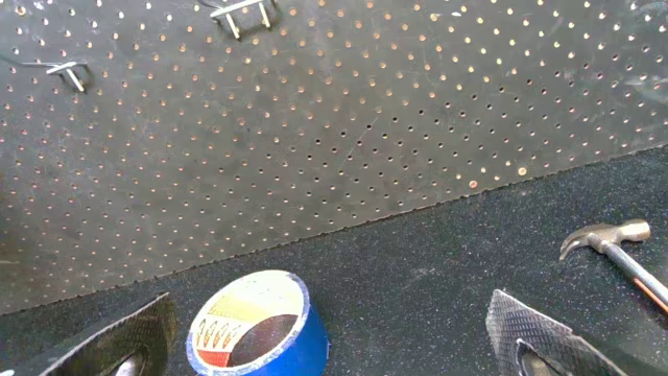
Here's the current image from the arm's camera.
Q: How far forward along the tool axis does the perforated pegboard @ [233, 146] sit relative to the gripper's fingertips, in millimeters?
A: about 245 millimeters
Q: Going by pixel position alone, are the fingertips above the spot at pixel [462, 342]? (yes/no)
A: yes
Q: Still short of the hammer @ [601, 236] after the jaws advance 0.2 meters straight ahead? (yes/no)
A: no
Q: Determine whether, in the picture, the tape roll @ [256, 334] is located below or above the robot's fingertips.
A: below
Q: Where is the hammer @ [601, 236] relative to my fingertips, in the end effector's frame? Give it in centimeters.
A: right by 19.8 centimeters, then down by 7.6 centimeters, then forward by 13.7 centimeters
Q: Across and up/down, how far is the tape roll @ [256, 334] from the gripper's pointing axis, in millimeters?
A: left by 67 millimeters, then down by 170 millimeters
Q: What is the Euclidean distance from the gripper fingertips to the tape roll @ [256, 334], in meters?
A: about 0.219 meters
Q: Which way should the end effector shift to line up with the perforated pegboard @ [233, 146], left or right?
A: left
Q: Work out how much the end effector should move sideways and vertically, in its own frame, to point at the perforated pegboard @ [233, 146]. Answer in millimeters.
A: left by 103 millimeters, then down by 48 millimeters
